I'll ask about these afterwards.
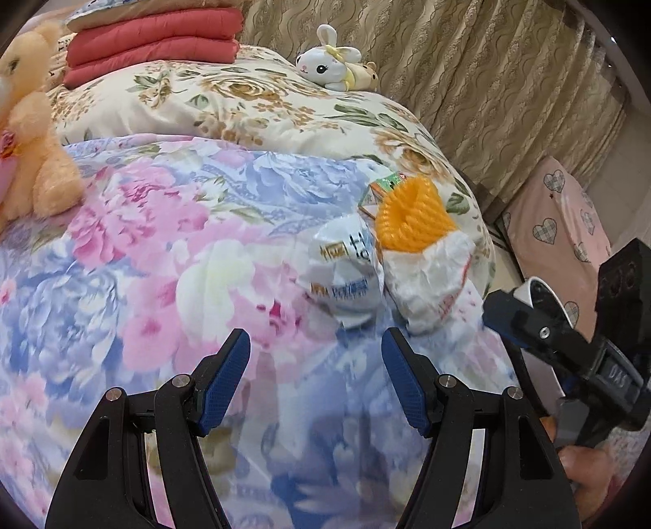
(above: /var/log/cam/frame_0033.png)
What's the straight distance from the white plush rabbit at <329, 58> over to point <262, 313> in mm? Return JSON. {"result_mm": 694}
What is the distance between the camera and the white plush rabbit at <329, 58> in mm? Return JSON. {"result_mm": 505}
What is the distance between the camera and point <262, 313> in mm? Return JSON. {"result_mm": 156}
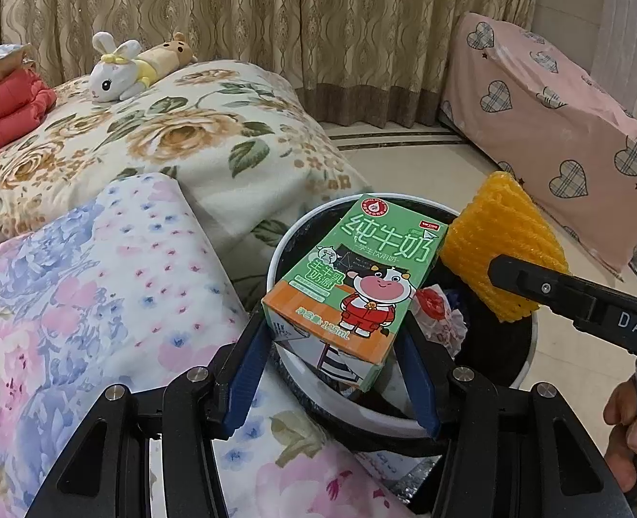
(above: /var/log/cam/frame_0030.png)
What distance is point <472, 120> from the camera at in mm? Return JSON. {"result_mm": 1393}
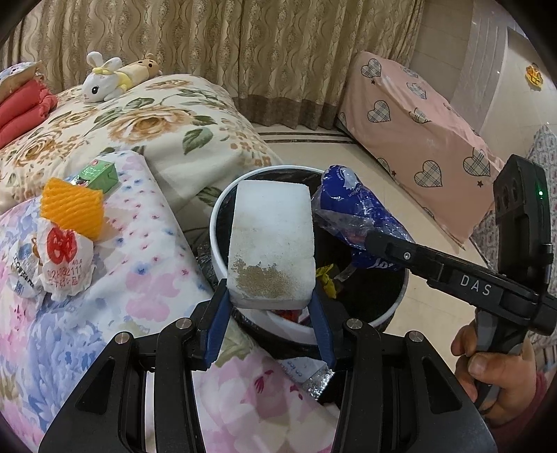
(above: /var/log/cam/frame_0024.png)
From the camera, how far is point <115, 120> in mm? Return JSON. {"result_mm": 331}
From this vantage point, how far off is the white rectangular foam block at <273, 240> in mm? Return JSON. {"result_mm": 115}
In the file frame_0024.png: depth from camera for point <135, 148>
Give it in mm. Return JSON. {"result_mm": 320}
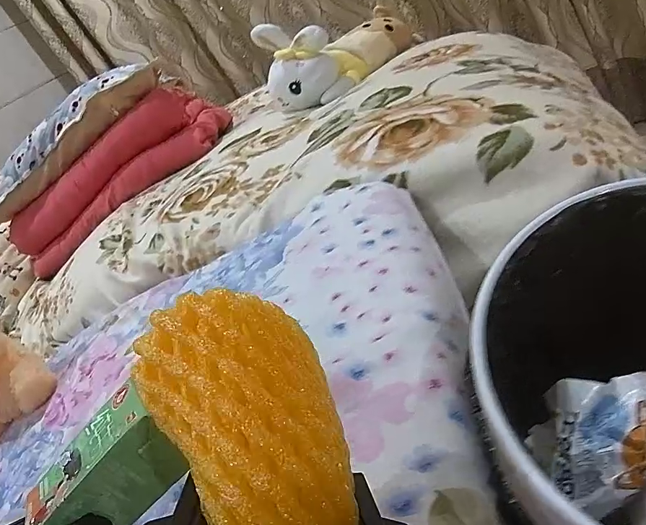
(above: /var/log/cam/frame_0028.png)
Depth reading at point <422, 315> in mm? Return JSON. {"result_mm": 248}
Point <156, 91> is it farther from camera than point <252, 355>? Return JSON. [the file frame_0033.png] {"result": true}
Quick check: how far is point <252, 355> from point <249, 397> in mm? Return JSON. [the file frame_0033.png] {"result_mm": 26}
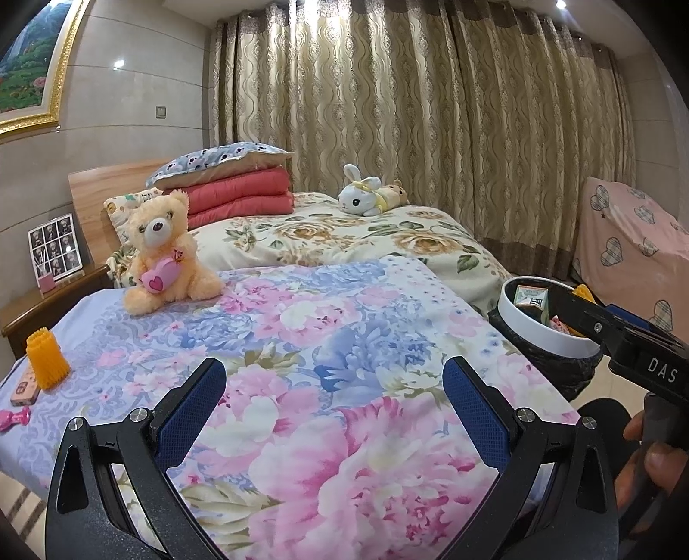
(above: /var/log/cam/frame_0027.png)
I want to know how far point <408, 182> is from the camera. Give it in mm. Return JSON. {"result_mm": 1573}
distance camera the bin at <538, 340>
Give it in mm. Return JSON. {"result_mm": 252}
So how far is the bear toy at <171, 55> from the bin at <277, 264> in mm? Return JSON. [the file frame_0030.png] {"result_mm": 814}
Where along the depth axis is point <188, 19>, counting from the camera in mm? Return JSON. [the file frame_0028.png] {"result_mm": 1451}
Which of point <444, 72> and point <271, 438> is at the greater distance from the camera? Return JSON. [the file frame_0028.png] {"result": "point <444, 72>"}
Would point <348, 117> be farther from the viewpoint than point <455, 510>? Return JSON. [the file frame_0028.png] {"result": true}
